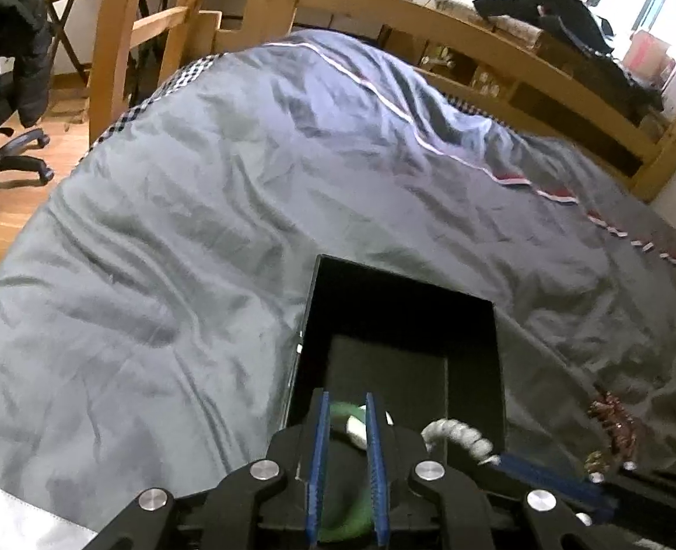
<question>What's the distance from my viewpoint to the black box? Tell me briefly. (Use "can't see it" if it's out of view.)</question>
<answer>The black box sits 258 mm from the camera.</answer>
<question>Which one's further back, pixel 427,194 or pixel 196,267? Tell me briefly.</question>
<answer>Of pixel 427,194 and pixel 196,267, the more distant from the viewpoint is pixel 427,194.</answer>
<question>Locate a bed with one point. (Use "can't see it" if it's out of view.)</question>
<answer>176,208</answer>
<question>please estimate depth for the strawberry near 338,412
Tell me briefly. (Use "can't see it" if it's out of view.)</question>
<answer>can't see it</answer>
